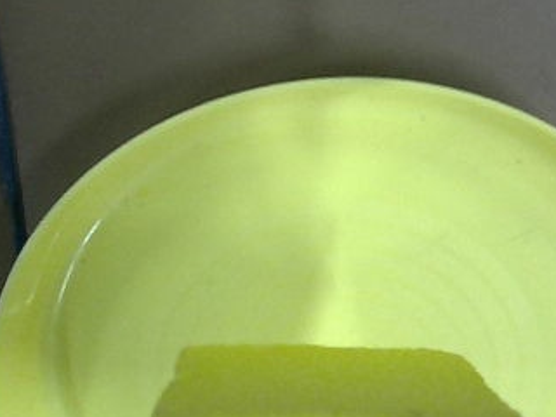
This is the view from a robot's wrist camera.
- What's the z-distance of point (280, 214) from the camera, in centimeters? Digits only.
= 23.6
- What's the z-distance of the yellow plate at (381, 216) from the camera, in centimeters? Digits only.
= 23.5
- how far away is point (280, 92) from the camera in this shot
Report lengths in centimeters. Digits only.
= 21.9
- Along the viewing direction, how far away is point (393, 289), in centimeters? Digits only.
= 24.4
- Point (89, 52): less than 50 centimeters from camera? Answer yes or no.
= Yes.
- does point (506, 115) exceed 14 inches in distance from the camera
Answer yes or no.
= No.
